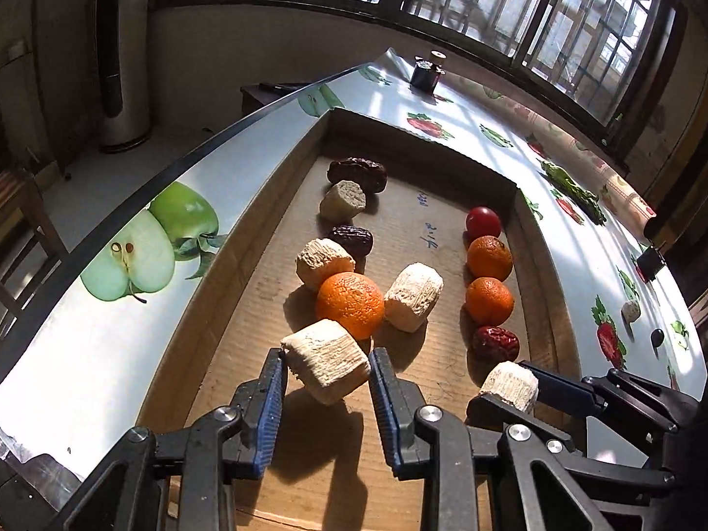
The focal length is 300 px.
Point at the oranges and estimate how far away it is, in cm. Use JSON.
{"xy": [350, 304], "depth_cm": 13.2}
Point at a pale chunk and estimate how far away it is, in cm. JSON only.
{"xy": [325, 366], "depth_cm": 10.2}
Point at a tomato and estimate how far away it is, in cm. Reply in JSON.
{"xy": [483, 223], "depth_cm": 20.8}
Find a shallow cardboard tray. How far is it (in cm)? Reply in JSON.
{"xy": [427, 145], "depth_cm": 24.6}
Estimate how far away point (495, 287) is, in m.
0.159
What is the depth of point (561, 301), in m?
0.162
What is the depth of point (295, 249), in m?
0.180
